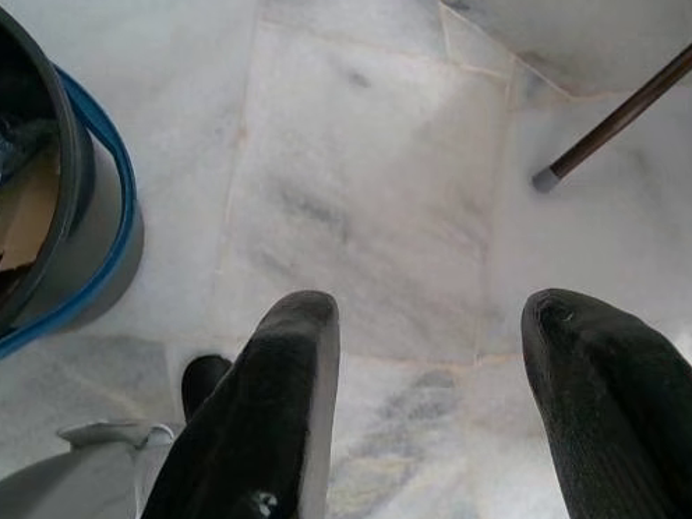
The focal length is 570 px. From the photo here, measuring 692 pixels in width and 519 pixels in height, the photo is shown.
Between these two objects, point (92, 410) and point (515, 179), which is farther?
point (515, 179)

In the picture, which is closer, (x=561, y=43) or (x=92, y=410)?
(x=92, y=410)

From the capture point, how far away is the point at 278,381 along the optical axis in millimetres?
64

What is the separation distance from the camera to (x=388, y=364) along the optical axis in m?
0.673

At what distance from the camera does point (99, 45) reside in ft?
2.210

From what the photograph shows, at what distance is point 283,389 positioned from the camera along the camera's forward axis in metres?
0.063

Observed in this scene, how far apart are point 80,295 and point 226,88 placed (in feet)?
1.167

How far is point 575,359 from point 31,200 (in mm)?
535

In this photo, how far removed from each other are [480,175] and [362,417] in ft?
1.098

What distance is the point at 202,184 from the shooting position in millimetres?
670

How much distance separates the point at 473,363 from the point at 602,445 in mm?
640

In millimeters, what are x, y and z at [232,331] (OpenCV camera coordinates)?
(-133, 84, 657)

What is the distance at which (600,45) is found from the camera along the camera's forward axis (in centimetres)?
76.5

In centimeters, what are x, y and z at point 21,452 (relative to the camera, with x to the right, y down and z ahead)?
(-36.0, 21.4, 61.9)

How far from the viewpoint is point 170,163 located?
0.668 m

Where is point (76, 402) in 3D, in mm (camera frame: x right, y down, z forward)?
(-303, 161, 629)

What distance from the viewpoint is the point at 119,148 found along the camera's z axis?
1.504 ft

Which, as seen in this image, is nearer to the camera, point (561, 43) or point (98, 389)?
point (98, 389)

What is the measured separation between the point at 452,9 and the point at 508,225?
28.6cm

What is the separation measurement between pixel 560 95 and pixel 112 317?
623 mm

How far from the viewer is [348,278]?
0.680 m
